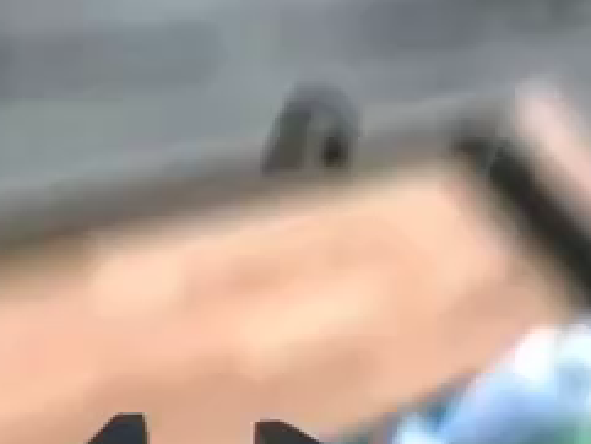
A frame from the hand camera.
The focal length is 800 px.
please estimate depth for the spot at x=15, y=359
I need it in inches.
18.4 in
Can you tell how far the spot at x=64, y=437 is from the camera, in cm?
44.7 cm
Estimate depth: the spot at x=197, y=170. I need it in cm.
64.6 cm
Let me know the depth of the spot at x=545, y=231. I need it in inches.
30.1 in
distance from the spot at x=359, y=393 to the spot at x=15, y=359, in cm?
23.9 cm
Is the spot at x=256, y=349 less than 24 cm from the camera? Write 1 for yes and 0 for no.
0
